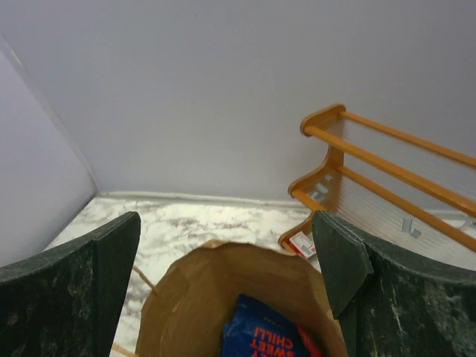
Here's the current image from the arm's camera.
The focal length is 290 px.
Prompt: Robot, how far forward along the approach axis is the bag located at (187, 309) from your fingertips in cm?
Response: Roughly 2.8 centimetres

Prompt: right shift needed to reach the bag located at (187, 309)?
Response: No

